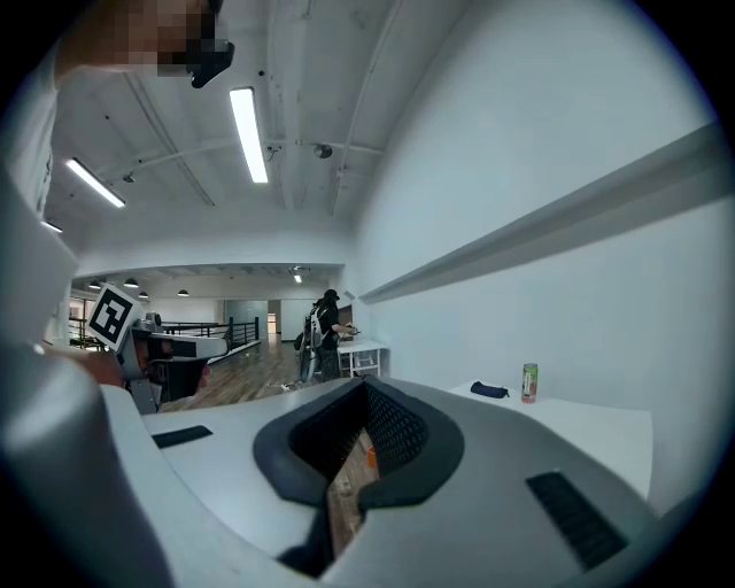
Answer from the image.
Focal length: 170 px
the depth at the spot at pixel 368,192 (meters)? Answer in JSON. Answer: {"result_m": 2.317}
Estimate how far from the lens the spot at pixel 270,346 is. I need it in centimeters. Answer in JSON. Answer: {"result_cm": 430.3}
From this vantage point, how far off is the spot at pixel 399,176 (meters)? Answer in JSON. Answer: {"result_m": 1.465}
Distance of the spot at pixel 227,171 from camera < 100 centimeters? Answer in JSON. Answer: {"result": false}
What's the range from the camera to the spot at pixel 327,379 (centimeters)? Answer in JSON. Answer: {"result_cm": 208.9}
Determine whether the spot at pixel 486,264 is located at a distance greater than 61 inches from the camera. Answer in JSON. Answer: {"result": false}
